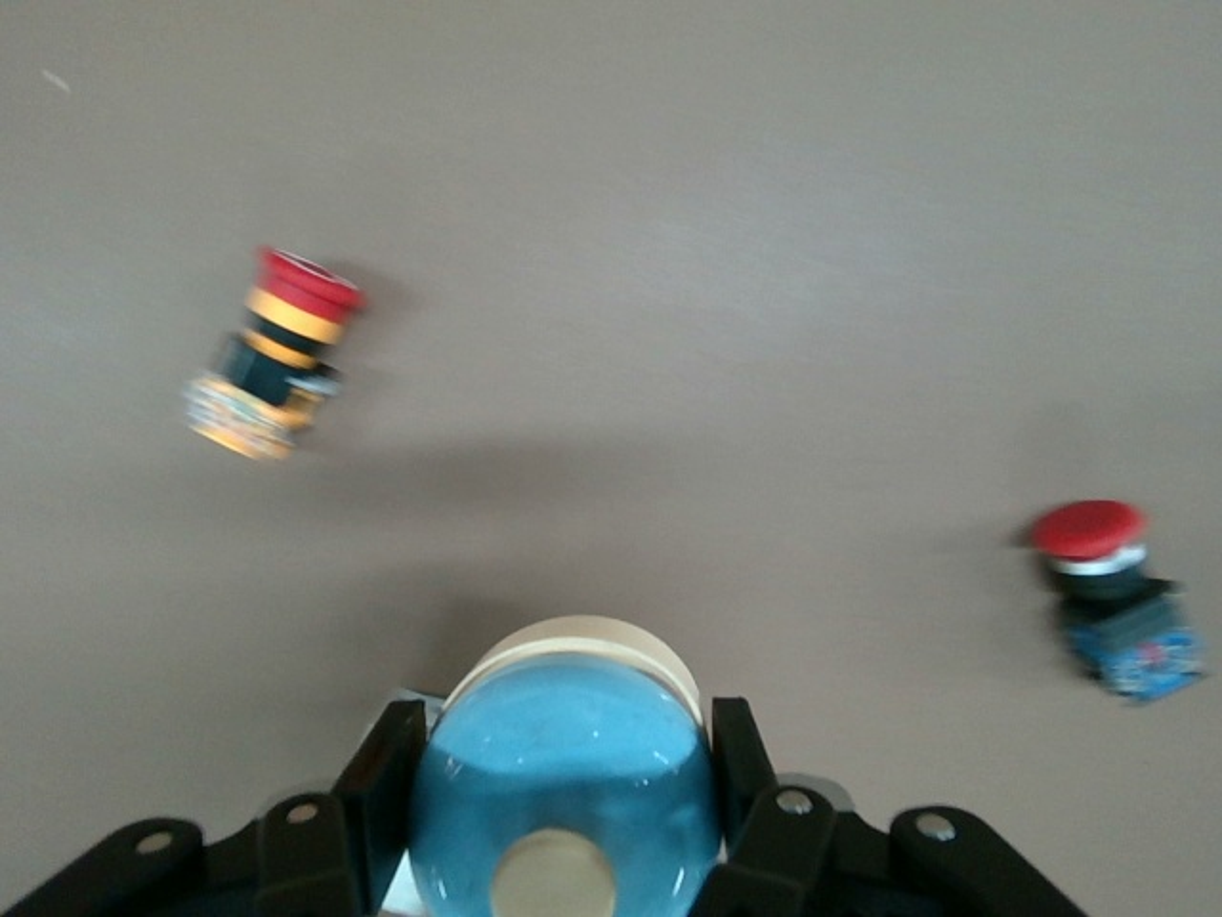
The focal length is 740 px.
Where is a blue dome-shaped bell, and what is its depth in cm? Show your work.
Location: (566, 799)
Opposite edges: (421, 766), (711, 766)
Span in the image = 711 − 421 = 290 px
Real span ≈ 5.4 cm
Depth = focal length × real span / span in the image = 740 × 5.4 / 290 = 13.8 cm
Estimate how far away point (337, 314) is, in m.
0.28
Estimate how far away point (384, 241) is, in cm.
30.0
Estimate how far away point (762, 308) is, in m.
0.30
